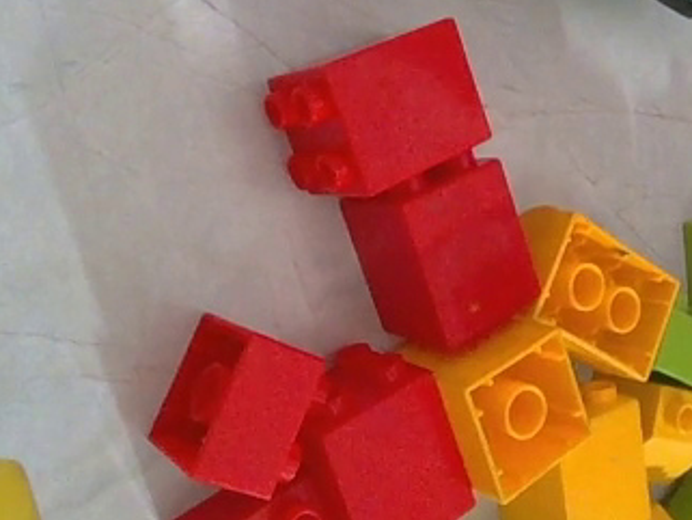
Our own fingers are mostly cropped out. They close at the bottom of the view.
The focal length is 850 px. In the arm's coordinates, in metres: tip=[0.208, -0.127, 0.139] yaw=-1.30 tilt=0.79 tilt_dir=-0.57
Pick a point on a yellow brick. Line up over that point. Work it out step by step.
Yellow brick: at (589, 503)
Spot straight below the gripper: (127, 355)
Error right in the picture ≈ 0.113 m
Error up in the picture ≈ -0.048 m
Picture right, in the arm's axes = (cos(yaw), sin(yaw)) = (cos(-1.30), sin(-1.30)) = (0.267, -0.964)
Picture up, in the arm's axes = (-sin(yaw), cos(yaw)) = (0.964, 0.267)
Move = error right · picture right + error up · picture up = 0.113 · (0.267, -0.964) + (-0.048) · (0.964, 0.267) = (-0.016, -0.122) m
New position = tip + move = (0.208, -0.127) + (-0.016, -0.122) = (0.192, -0.249) m
Distance to move = √((-0.016)² + (-0.122)²) = 0.123 m
Lined up to begin with (within 0.02 m)? 0.123 ≥ 0.02, so no
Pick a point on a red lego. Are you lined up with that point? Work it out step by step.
Red lego: at (369, 119)
Spot straight below the gripper: (127, 355)
Error right in the picture ≈ 0.044 m
Error up in the picture ≈ 0.053 m
Picture right, in the arm's axes = (cos(yaw), sin(yaw)) = (cos(-1.30), sin(-1.30)) = (0.267, -0.964)
Picture up, in the arm's axes = (-sin(yaw), cos(yaw)) = (0.964, 0.267)
Move = error right · picture right + error up · picture up = 0.044 · (0.267, -0.964) + 0.053 · (0.964, 0.267) = (0.063, -0.028) m
New position = tip + move = (0.208, -0.127) + (0.063, -0.028) = (0.271, -0.155) m
Distance to move = √(0.063² + (-0.028)²) = 0.069 m
Lined up (within 0.02 m)? 0.069 ≥ 0.02, so no
